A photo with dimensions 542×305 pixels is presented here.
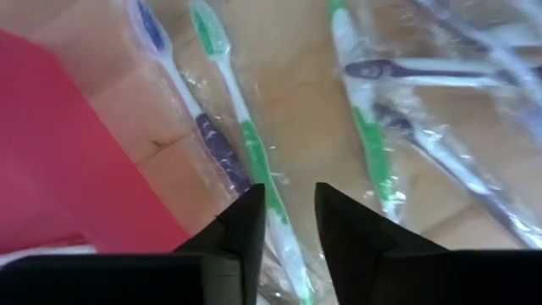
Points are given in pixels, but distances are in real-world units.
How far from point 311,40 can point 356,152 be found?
0.223ft

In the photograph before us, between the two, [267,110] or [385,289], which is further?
[267,110]

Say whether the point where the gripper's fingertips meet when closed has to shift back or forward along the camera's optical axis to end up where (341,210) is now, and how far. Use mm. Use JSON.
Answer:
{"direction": "back", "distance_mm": 29}

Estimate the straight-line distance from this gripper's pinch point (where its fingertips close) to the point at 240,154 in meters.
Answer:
0.06

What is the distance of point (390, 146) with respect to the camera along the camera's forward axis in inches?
6.21

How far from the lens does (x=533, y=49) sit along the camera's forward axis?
0.14 metres

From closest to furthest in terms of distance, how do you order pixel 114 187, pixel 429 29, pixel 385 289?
1. pixel 385 289
2. pixel 429 29
3. pixel 114 187

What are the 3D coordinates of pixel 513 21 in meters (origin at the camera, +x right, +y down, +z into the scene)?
(0.120, -0.063, 0.133)

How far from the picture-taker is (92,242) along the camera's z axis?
0.561 ft

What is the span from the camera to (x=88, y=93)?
15.1cm

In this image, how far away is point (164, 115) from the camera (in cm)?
15.5

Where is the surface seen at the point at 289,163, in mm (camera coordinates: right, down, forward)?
(12, 7, 162)

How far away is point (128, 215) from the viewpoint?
0.550 feet

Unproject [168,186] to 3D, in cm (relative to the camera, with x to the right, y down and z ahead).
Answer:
(-6.0, 2.1, 16.4)

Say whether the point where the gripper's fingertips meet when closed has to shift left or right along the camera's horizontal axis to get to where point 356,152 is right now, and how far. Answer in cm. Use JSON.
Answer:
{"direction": "right", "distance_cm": 4.0}

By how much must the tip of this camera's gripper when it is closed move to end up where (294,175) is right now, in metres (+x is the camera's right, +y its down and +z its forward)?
(0.005, -0.004, 0.054)

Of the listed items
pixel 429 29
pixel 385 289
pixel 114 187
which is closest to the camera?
pixel 385 289

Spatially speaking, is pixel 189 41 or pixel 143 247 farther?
pixel 143 247

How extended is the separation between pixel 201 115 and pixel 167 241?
8.2cm

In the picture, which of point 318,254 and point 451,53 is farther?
point 318,254

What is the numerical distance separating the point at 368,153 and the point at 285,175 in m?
0.05

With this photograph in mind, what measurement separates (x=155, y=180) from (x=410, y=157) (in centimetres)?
15.1

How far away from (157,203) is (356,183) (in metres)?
0.12

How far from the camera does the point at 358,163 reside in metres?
0.16

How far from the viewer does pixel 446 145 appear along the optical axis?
15.8cm

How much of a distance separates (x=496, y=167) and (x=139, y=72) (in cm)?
21.5

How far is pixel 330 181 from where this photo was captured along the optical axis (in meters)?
0.16
